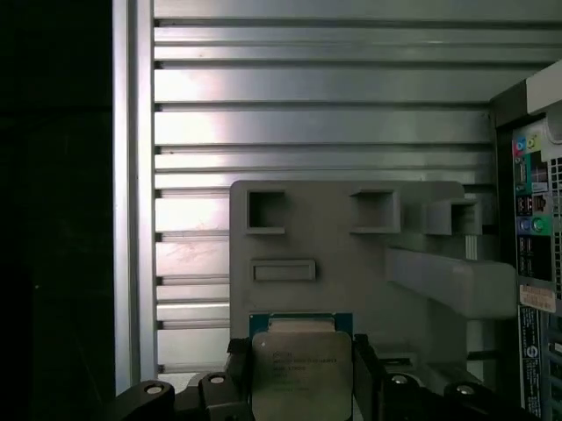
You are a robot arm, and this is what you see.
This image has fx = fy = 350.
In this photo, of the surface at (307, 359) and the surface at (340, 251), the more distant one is the surface at (340, 251).
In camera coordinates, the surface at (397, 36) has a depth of 331 mm.
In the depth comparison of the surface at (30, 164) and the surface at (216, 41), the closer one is the surface at (216, 41).
